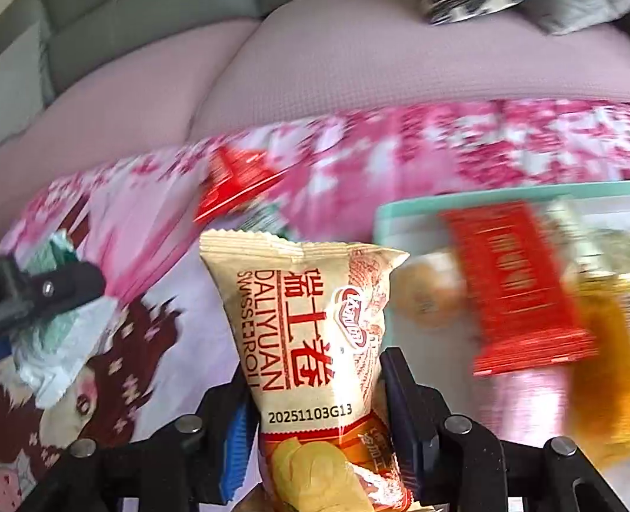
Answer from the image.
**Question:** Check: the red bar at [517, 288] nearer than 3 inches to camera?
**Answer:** Nope.

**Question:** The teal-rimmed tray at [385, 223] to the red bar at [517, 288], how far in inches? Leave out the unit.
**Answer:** 3.7

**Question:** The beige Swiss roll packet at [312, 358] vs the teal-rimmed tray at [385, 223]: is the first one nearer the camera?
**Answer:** Yep.

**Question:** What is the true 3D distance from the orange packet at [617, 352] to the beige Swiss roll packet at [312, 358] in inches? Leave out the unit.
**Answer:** 5.9

